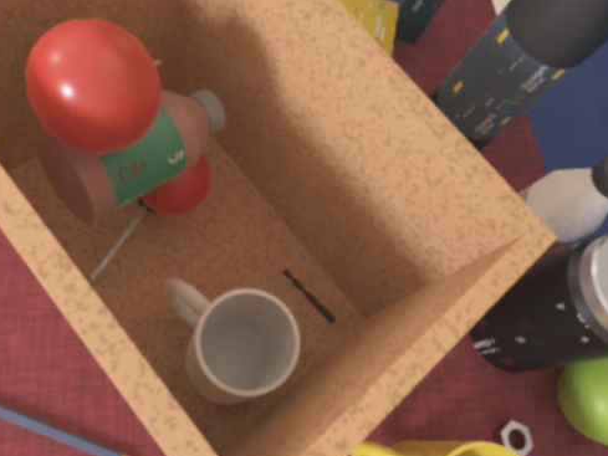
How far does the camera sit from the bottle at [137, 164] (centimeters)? 31.5
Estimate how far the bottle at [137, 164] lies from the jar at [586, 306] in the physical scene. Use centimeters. 30.1
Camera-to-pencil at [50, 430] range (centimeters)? 36.7
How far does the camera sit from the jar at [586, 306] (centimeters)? 36.1
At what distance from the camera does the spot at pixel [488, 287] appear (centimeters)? 25.0
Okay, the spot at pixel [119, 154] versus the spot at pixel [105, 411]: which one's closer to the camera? spot at pixel [119, 154]
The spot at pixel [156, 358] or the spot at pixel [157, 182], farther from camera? spot at pixel [156, 358]
